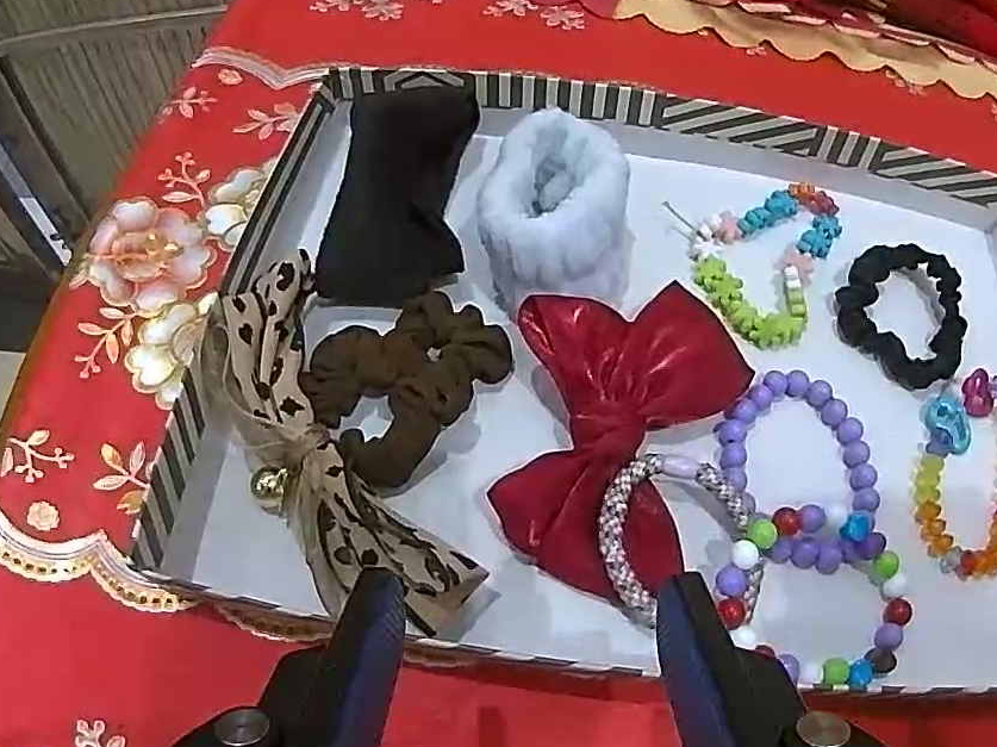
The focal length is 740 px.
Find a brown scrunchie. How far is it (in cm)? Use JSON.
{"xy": [406, 390], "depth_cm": 23.4}
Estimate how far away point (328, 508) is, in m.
0.222
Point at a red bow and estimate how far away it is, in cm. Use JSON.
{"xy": [618, 402], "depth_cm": 23.6}
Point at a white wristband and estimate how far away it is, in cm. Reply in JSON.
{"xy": [553, 199], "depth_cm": 25.5}
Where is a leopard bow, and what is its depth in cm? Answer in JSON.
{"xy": [323, 449], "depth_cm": 22.8}
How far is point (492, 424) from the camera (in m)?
0.254
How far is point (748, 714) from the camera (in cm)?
8.4
